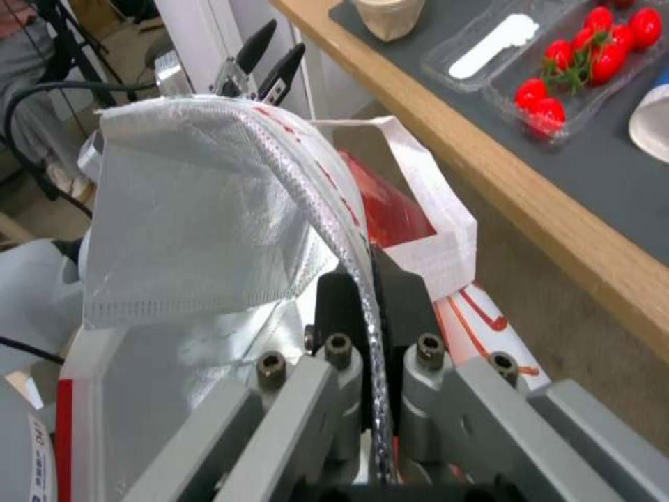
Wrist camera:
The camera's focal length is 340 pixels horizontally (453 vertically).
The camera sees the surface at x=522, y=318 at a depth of 982 mm.
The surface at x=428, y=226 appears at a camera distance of 206 mm.
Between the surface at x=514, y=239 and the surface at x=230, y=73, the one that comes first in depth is the surface at x=230, y=73.
